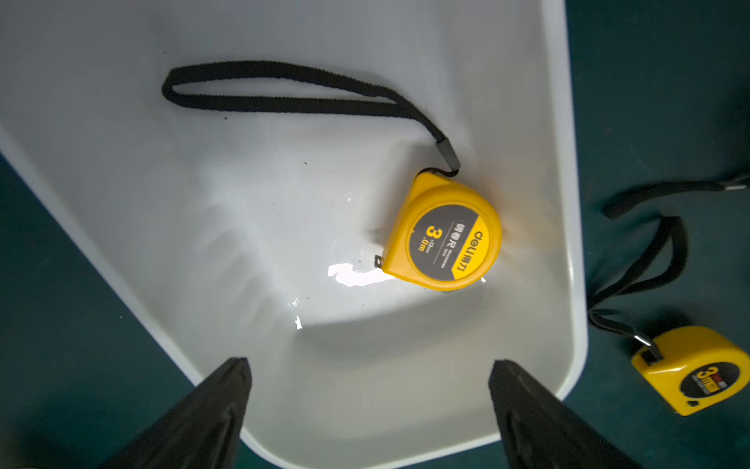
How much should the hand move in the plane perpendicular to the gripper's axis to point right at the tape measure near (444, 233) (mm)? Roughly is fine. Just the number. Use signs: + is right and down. [37, -25]
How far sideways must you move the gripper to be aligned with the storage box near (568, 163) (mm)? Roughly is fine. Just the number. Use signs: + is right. 64
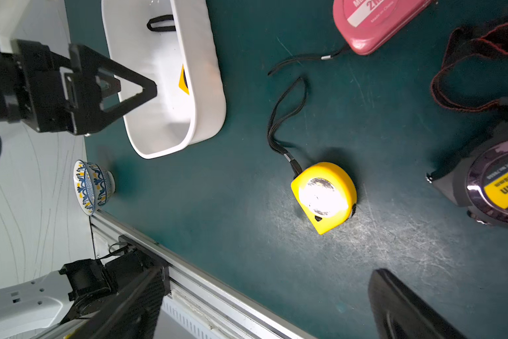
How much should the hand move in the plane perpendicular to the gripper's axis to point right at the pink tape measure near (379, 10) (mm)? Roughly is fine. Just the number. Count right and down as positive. [89, -108]
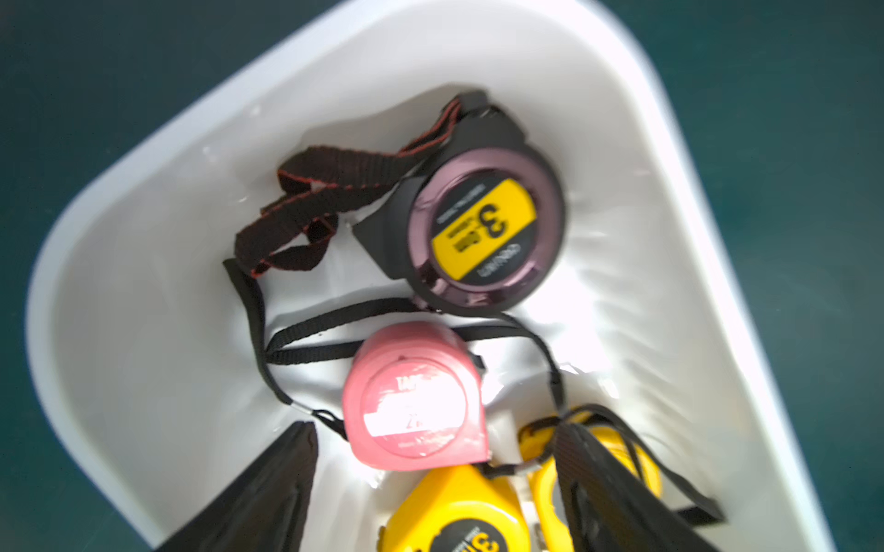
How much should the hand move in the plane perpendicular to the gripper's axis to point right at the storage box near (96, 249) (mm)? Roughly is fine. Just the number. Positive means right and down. [-83, -58]
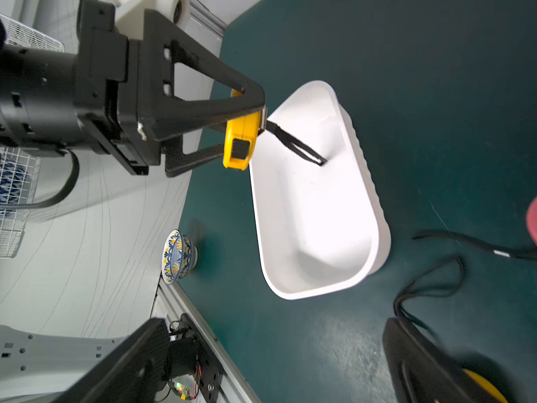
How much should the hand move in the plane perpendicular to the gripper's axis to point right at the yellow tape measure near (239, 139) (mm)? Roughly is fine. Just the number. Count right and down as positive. [-26, -50]
